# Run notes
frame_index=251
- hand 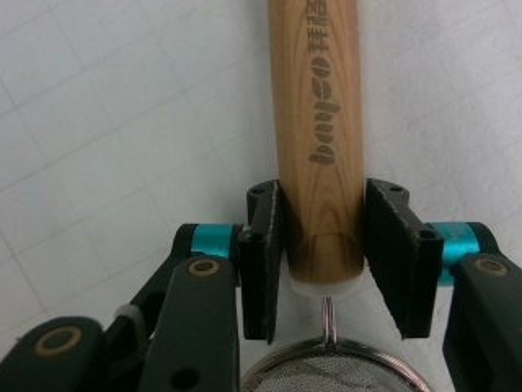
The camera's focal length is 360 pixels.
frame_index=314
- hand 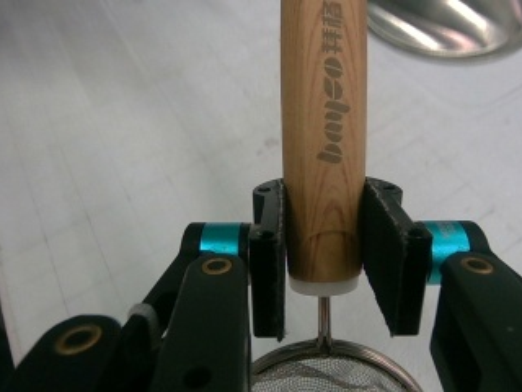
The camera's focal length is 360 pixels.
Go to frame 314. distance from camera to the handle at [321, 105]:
8 centimeters.
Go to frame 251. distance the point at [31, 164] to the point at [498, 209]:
14 centimeters.
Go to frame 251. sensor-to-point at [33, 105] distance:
11 centimeters.
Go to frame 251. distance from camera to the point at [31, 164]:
11 centimeters.
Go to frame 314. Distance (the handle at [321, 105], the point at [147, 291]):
14 centimeters.
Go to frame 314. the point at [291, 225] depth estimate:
9 centimeters.
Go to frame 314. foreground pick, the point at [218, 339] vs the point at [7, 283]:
The point at [218, 339].
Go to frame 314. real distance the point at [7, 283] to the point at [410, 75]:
27 centimeters.
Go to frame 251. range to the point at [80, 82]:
11 centimeters.
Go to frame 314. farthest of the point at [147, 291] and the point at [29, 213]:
The point at [29, 213].
